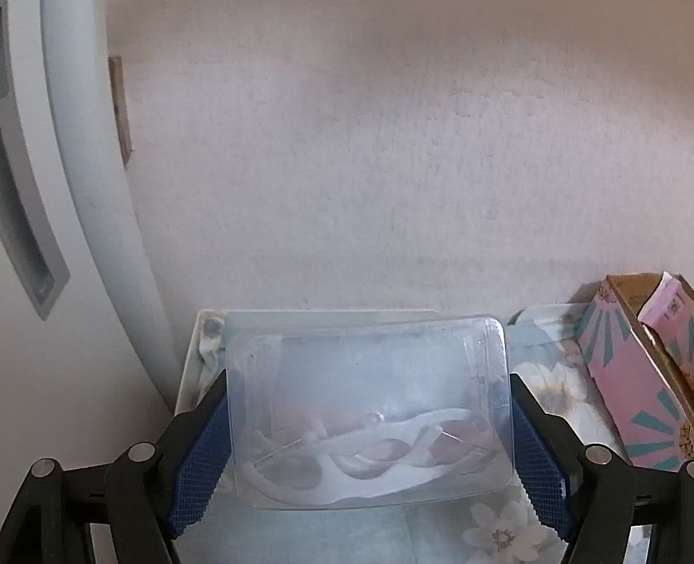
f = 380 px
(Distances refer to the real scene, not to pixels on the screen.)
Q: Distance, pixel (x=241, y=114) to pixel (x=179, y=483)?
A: 249 mm
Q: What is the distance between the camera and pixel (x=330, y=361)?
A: 102 mm
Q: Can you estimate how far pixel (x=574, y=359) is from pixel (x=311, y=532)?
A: 366 mm
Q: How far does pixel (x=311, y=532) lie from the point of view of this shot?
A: 279 mm
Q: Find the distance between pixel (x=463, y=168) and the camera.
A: 301 mm
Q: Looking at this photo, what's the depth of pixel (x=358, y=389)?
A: 100 mm
